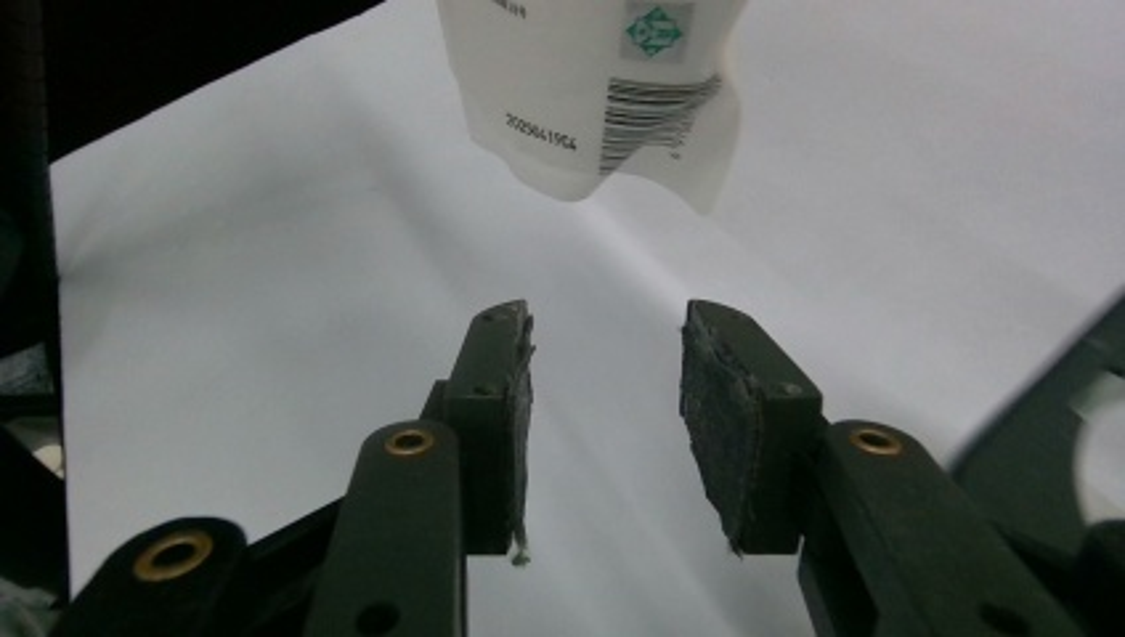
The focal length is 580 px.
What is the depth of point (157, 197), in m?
0.314
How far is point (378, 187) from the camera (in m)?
0.281
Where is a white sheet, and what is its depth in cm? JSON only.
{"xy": [264, 266], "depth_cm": 26.4}
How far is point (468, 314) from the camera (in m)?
0.225
